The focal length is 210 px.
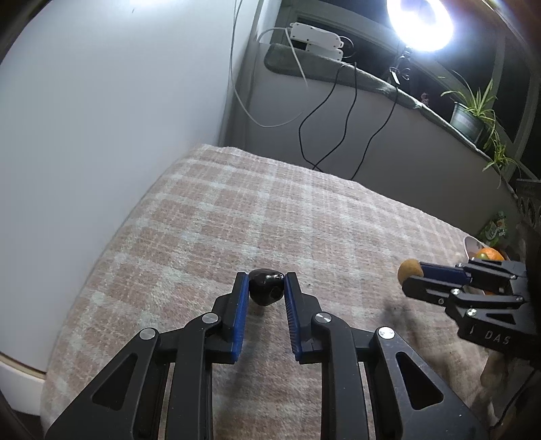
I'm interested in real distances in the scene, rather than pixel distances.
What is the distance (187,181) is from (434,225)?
401 mm

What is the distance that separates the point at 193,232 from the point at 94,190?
0.096 m

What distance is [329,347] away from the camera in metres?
0.063

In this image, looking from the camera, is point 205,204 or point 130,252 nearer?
point 130,252

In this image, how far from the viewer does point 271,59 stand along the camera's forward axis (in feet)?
1.255

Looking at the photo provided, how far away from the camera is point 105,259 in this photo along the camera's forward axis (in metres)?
0.130

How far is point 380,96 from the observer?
1.308ft

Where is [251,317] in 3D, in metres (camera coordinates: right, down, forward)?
(-0.010, 0.061, 0.129)

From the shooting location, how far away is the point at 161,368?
0.058 metres

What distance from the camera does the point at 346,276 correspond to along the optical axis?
0.559 feet

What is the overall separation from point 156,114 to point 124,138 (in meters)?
0.056

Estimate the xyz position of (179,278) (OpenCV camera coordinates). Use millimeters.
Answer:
(-63, 38, 137)

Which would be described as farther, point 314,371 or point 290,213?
point 290,213

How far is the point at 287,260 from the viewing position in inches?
6.70

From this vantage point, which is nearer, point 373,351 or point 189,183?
point 373,351

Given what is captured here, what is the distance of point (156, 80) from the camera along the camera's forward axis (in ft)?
0.496

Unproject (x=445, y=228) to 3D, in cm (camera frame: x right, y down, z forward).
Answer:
(34.6, 0.7, 29.1)

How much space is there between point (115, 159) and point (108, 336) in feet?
0.465

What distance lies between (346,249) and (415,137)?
51.8 cm

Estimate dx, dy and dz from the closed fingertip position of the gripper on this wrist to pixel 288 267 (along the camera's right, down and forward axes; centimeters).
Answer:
(1.8, -0.1, 3.5)

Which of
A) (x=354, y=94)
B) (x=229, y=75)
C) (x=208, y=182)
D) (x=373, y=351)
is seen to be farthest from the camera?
(x=354, y=94)

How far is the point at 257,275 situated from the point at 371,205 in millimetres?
216

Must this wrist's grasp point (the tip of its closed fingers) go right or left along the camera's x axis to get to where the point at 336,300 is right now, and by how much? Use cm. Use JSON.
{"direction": "right", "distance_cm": 5.5}

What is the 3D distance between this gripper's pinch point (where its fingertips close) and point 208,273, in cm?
4.5

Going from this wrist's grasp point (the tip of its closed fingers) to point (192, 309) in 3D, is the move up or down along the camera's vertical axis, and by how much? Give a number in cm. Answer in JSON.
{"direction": "down", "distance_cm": 2.1}

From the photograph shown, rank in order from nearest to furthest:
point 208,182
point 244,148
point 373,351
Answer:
point 373,351, point 208,182, point 244,148

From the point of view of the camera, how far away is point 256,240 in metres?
0.178
